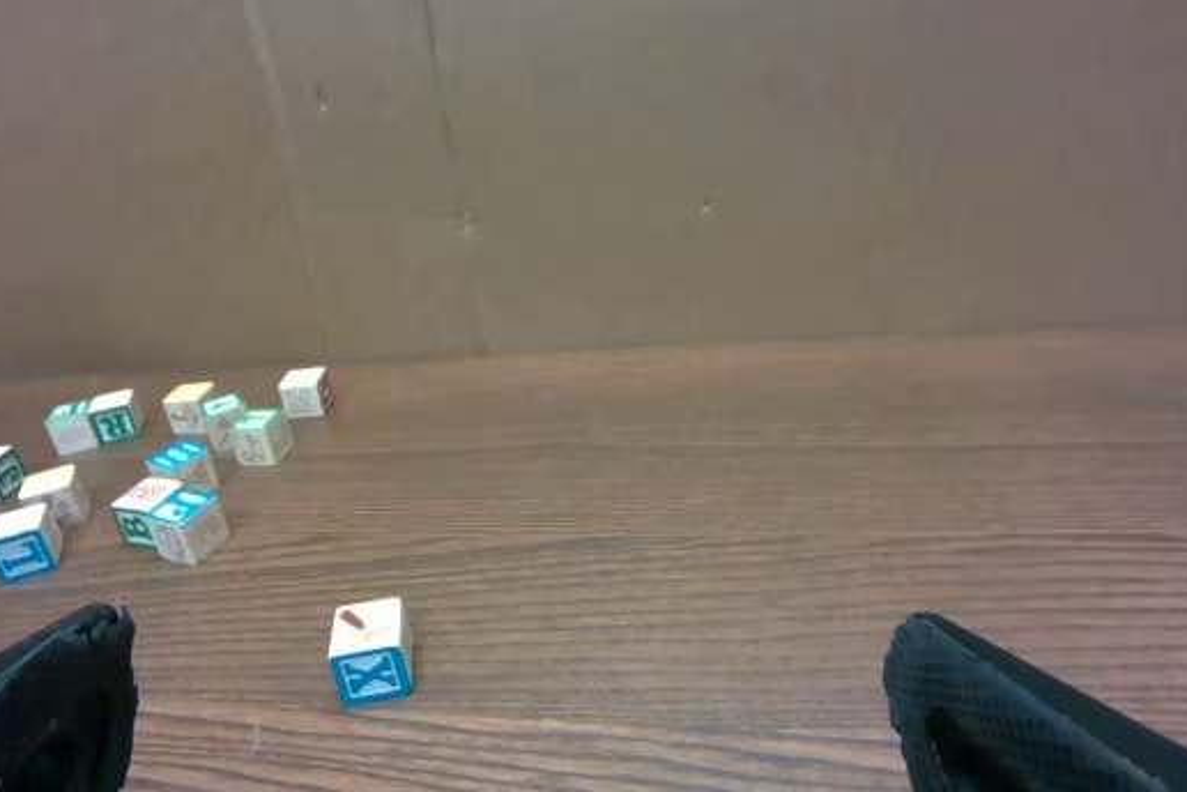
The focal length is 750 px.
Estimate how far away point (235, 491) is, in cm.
50.2
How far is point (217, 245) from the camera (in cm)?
66.0
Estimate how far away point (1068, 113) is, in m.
0.51
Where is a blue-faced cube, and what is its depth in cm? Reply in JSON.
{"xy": [24, 535], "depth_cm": 43.1}
